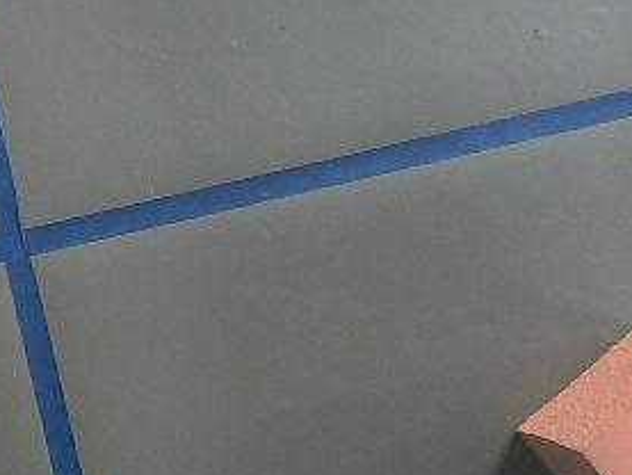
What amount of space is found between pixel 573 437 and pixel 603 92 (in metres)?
0.134

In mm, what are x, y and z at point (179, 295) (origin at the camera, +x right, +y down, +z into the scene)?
(-50, 21, 382)

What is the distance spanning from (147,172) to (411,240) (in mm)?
100

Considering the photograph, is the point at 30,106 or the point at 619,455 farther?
the point at 30,106

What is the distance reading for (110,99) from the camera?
1.256 ft

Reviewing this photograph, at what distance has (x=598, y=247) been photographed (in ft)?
1.340

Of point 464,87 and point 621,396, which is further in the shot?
point 464,87

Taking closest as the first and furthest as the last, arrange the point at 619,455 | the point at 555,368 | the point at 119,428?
the point at 619,455 → the point at 119,428 → the point at 555,368

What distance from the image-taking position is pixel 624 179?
0.412m

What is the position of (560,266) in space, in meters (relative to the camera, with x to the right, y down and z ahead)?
(0.089, 0.011, 0.405)

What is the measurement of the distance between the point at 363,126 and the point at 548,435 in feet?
0.418

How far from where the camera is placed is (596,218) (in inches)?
16.10

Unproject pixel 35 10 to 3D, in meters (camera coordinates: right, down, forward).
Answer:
(-0.102, -0.082, 0.380)

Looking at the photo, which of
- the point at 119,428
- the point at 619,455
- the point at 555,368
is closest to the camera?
the point at 619,455

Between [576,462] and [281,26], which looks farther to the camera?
[281,26]

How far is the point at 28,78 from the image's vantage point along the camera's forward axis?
37.8cm

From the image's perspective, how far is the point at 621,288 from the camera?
0.409m

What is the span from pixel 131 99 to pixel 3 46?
5.0 centimetres

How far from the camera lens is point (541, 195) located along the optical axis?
40.6 centimetres

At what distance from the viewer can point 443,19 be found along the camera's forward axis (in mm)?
405

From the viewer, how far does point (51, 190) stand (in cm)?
37.7

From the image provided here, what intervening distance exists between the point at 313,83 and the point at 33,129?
104mm

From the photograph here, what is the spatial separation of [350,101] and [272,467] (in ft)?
0.448
